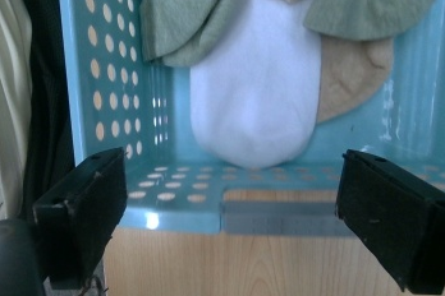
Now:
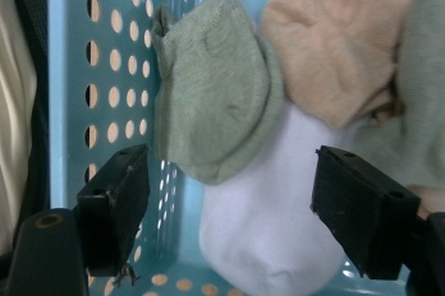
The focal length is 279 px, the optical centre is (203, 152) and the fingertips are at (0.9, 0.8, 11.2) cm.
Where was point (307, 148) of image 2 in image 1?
[272, 24]
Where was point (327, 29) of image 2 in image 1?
out of view
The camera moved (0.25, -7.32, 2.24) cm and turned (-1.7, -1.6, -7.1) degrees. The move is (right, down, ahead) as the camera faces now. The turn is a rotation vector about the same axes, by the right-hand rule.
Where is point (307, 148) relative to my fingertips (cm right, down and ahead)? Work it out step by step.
Same point in image 1: (272, 24)
Lens distortion: small
Corrected for the turn = (272, 24) rotated by (1.7, 1.6, 7.1) degrees = (298, 23)
Parallax in y = 23 − 148 = -125 px
Pixels from centre = 23 − 152 = -129 px
Depth = (focal length × move down − pixels from centre × move ahead) / parallax = (279 × (-7.32) − (-129) × 2.24) / (-125) = (-2042.28 − (-288.96)) / (-125) = -1753.32 / (-125) = 14.0 cm
Right of the camera = (x − centre x) × depth / focal length = (307 − 203) × 14.0 / 279 = 5.2 cm
Down from the camera = (y − centre y) × depth / focal length = (148 − 152) × 14.0 / 279 = -0.2 cm
From the fingertips = (right, down, depth) − fingertips = (5.2, -0.2, 14.0) − (0.9, 0.8, 11.2) = (4.3, -1.0, 2.8) cm
Between the fingers? no
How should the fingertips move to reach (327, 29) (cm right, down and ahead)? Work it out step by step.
Same point in image 1: out of view, so can't triangulate
Estimated depth ≈ 13.3 cm
Right of the camera = (x − centre x) × depth / focal length = (327 − 203) × 13.3 / 279 = 5.9 cm
Down from the camera = (y − centre y) × depth / focal length = (29 − 152) × 13.3 / 279 = -5.9 cm
From the fingertips = (right, down, depth) − fingertips = (5.9, -5.9, 13.3) − (0.9, 0.8, 11.2) = (5.0, -6.7, 2.1) cm
Between the fingers? no
